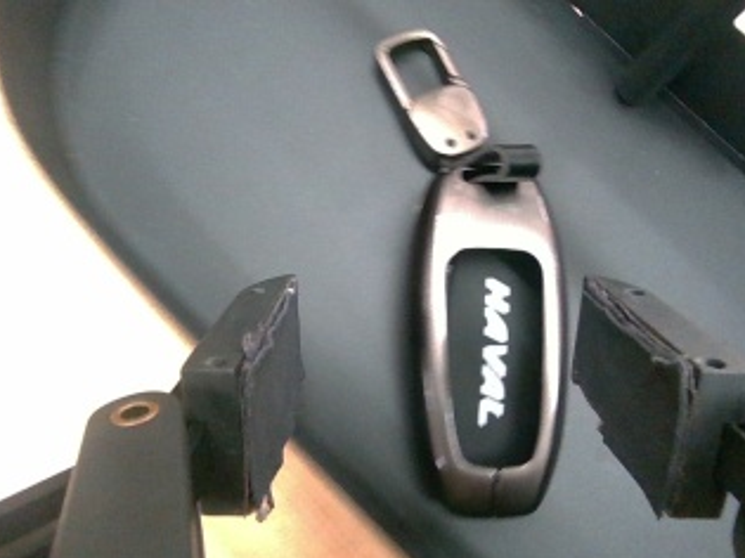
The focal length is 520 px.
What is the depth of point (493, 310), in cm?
12.7
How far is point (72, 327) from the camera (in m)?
0.14
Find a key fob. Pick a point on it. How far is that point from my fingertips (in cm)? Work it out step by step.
Where the fingertips would meet: pixel (434, 313), depth ≈ 11.2 cm
Key fob: pixel (490, 287), depth ≈ 12.9 cm
Ahead = object depth - fingertip depth = 12.9 - 11.2 = 1.7 cm
Right of the fingertips ≈ 1.5 cm
Down from the fingertips ≈ -0.6 cm
Total distance = sqrt(ahead^2 + right^2 + down^2) = sqrt(1.7^2 + 1.5^2 + (-0.6)^2) = 2.3 cm
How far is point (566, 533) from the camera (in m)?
0.14
